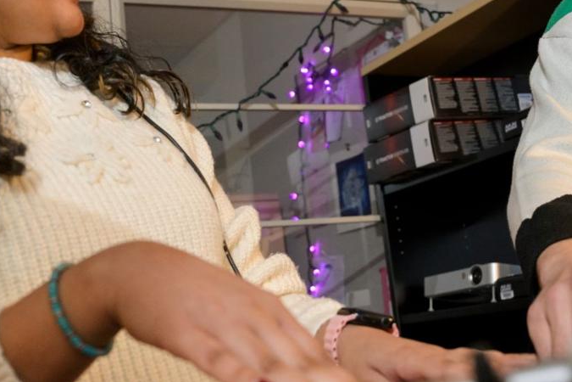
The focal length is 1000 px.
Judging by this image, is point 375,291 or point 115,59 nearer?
point 115,59

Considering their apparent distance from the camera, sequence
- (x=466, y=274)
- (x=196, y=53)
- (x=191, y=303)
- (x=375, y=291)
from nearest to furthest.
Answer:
1. (x=191, y=303)
2. (x=466, y=274)
3. (x=375, y=291)
4. (x=196, y=53)

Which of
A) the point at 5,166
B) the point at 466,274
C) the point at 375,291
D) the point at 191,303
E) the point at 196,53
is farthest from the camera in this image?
the point at 196,53

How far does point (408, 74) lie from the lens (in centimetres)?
288

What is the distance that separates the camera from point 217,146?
135 inches

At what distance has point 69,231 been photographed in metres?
0.88

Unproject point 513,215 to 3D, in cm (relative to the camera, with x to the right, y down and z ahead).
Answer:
(28, 3, 123)

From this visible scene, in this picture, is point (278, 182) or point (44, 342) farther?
point (278, 182)

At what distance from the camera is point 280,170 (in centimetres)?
358

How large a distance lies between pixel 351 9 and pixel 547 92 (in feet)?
6.79

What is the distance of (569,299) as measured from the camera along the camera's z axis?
0.84 meters

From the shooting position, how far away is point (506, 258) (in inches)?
104

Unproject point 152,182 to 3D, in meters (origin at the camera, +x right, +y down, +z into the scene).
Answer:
(-0.13, -0.01, 0.98)

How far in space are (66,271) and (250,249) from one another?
489mm

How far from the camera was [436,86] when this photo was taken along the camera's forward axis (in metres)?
2.50

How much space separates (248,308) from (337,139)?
2870 millimetres

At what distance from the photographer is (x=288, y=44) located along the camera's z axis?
13.2ft

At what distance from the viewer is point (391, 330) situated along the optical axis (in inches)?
40.0

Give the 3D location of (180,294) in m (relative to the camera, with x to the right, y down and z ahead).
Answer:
(-0.06, 0.06, 0.54)

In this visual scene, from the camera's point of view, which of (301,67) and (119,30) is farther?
(301,67)

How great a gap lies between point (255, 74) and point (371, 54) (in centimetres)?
100

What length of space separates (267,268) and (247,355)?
567 millimetres

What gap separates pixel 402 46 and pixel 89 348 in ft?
7.14
